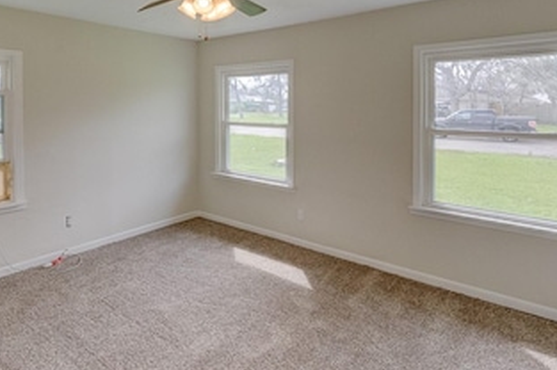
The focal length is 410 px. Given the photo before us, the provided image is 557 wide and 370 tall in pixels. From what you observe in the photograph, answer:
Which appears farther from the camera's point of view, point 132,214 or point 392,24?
point 132,214

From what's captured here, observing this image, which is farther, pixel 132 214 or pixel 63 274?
pixel 132 214

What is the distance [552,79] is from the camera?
115 inches

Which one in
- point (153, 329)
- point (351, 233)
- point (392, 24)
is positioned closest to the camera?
point (153, 329)

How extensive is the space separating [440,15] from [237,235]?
301cm

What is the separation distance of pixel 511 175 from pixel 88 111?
3776 millimetres

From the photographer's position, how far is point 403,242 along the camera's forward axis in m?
3.77

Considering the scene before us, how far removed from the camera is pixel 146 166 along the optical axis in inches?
184

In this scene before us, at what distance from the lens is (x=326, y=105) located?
404cm

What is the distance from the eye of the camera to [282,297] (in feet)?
11.1

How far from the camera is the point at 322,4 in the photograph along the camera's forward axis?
10.9 feet

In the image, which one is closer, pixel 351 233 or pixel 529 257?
pixel 529 257

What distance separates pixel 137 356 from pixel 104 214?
2.10 m

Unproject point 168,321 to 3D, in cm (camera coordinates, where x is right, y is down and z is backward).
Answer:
(-77, 89, -299)

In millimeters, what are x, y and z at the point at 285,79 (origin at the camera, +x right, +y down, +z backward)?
(63, -1184, -4367)

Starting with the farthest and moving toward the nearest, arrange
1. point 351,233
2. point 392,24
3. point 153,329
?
1. point 351,233
2. point 392,24
3. point 153,329

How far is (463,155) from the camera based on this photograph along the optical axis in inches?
134

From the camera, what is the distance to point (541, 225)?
3.15 m

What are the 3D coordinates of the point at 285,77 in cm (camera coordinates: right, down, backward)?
(6, -120, -436)

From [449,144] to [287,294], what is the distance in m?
1.77

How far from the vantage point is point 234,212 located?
16.6ft

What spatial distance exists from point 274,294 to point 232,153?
213 centimetres

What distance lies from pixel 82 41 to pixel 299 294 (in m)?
3.08
